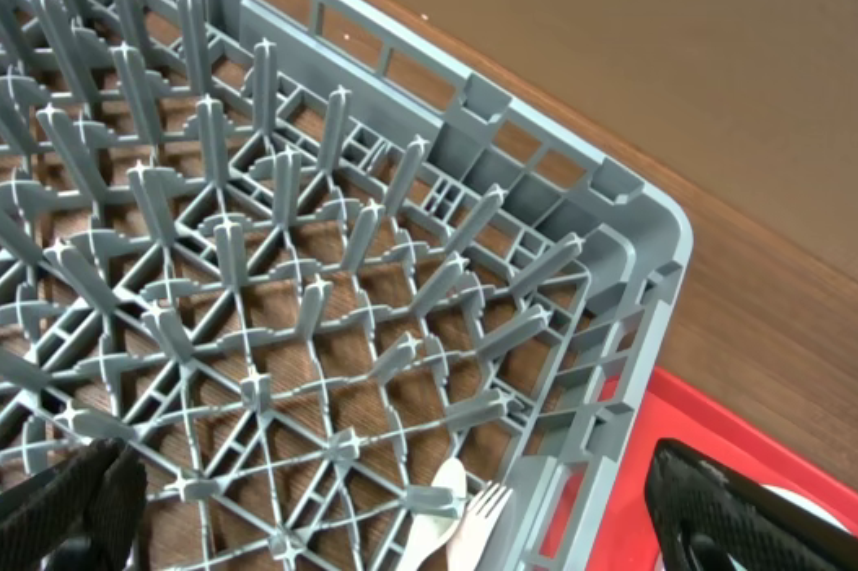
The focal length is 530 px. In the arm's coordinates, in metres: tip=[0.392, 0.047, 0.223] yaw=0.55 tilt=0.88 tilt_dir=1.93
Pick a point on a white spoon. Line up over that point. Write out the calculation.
White spoon: at (430, 534)
Where the gripper would land: (300, 494)
Error right in the image ≈ 0.073 m
Error up in the image ≈ -0.019 m
Image right, in the arm's axes = (cos(yaw), sin(yaw)) = (cos(0.55), sin(0.55)) = (0.853, 0.523)
Image up, in the arm's axes = (-sin(yaw), cos(yaw)) = (-0.523, 0.853)
Move = error right × image right + error up × image up = 0.073 × (0.853, 0.523) + (-0.019) × (-0.523, 0.853) = (0.072, 0.022) m
Target = tip + move = (0.392, 0.047) + (0.072, 0.022) = (0.464, 0.069) m
Distance to move = √(0.072² + 0.022²) = 0.075 m
Lined up before the move (within 0.02 m)? 0.075 ≥ 0.02, so no
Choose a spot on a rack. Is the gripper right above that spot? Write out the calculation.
Rack: at (639, 230)
Where the gripper would land: (300, 494)
Error right in the image ≈ 0.198 m
Error up in the image ≈ 0.161 m
Image right, in the arm's axes = (cos(yaw), sin(yaw)) = (cos(0.55), sin(0.55)) = (0.853, 0.523)
Image up, in the arm's axes = (-sin(yaw), cos(yaw)) = (-0.523, 0.853)
Move = error right × image right + error up × image up = 0.198 × (0.853, 0.523) + 0.161 × (-0.523, 0.853) = (0.085, 0.241) m
Target = tip + move = (0.392, 0.047) + (0.085, 0.241) = (0.477, 0.288) m
Distance to move = √(0.085² + 0.241²) = 0.256 m
Lined up (within 0.02 m)? 0.256 ≥ 0.02, so no
